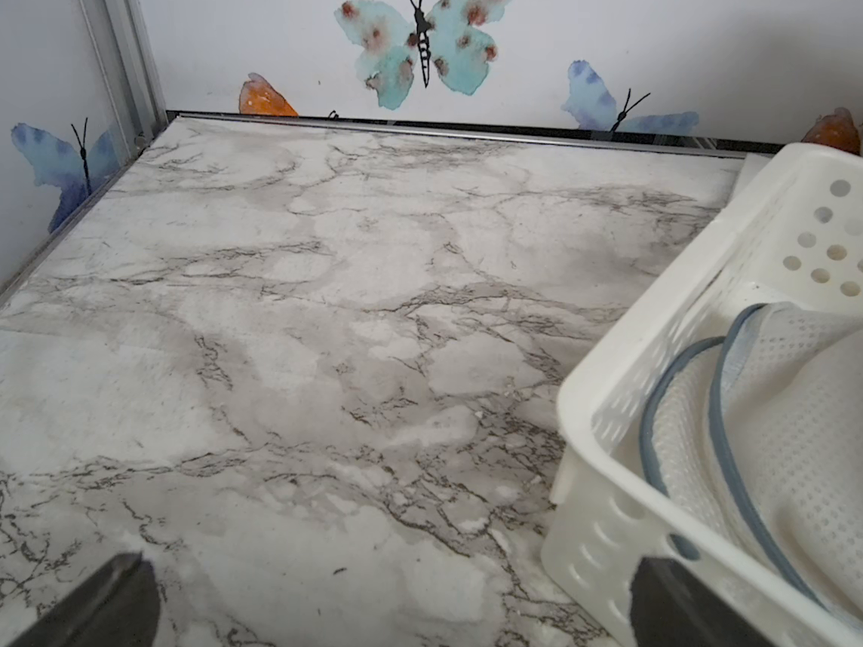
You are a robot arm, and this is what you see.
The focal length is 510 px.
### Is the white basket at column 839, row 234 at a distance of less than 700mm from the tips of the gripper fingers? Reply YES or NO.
YES.

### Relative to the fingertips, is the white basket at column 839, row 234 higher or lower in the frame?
Higher.

